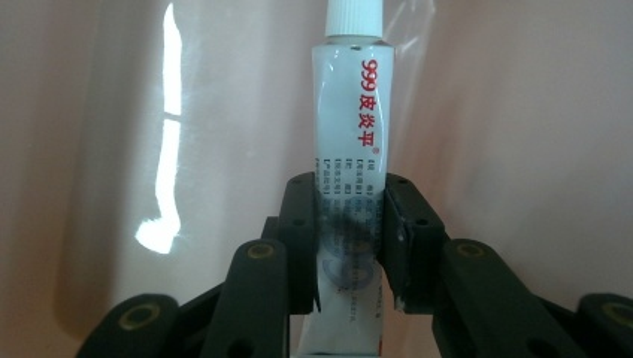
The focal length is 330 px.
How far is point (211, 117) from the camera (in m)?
0.146
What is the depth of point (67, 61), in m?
0.127
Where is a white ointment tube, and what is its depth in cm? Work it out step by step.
Pixel: (351, 126)
Endpoints: (315, 177), (386, 180)
Span in pixels = sqrt((386 - 315)^2 + (180 - 177)^2) = 71 px
Physical span: about 2.0 cm
Distance = focal length * physical span / span in pixels = 330 * 2.0 / 71 = 9.3 cm
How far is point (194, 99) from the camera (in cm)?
14.3
